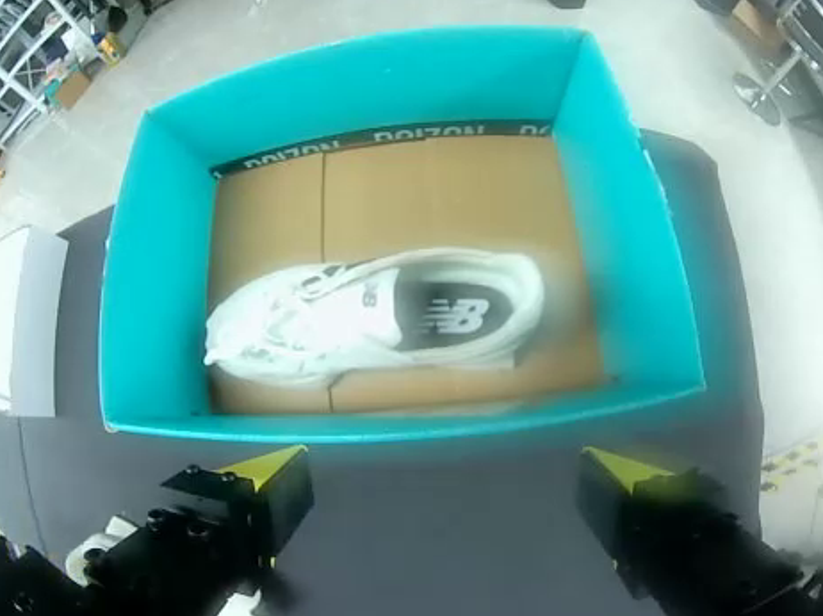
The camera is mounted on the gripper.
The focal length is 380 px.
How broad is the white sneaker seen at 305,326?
7.1 centimetres.

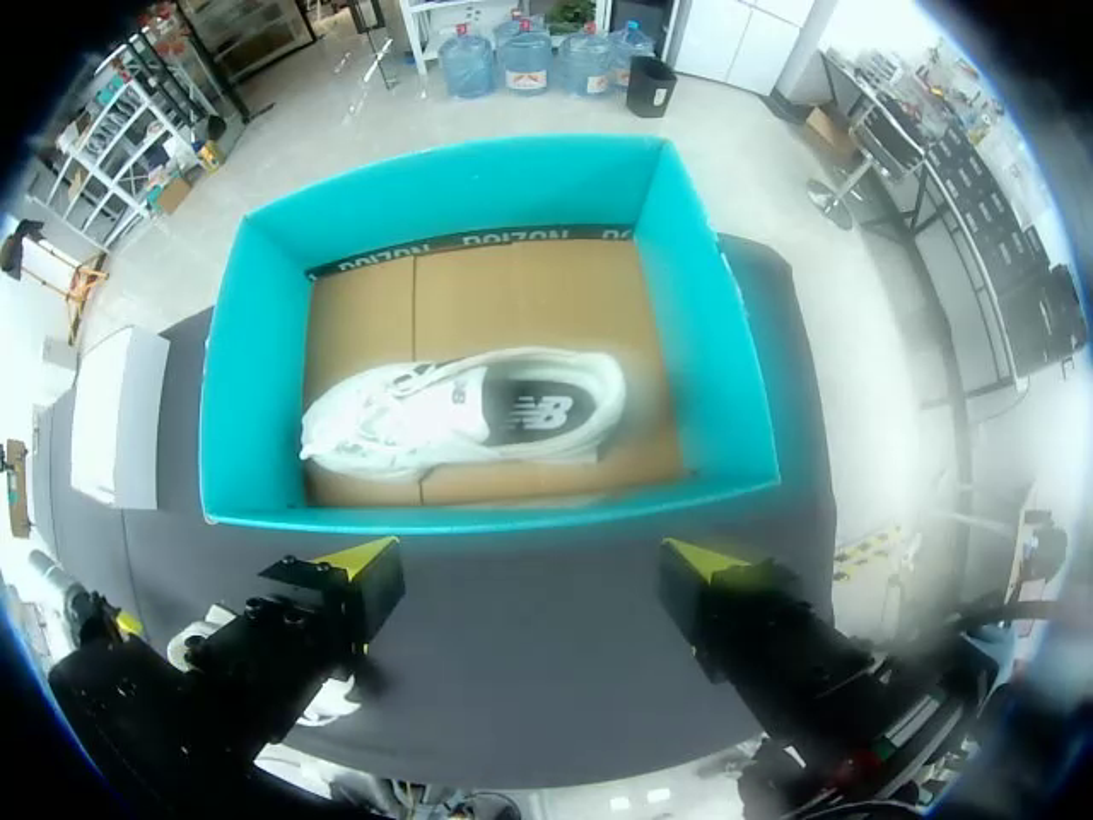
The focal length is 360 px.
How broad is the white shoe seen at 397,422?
7.2 centimetres.

